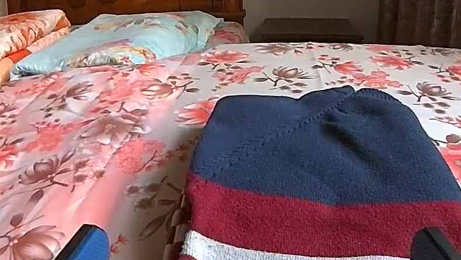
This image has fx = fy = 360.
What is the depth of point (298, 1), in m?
1.898
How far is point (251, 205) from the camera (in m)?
0.228
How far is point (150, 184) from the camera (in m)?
0.307
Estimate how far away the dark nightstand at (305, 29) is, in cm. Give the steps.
True size ~ 51.7 cm
Endpoints: (258, 29), (358, 31)
Apparent size = sqrt((358 - 258)**2 + (31 - 29)**2) = 100 px
Distance from the camera = focal length * true size / apparent size = 360 * 51.7 / 100 = 186.1 cm
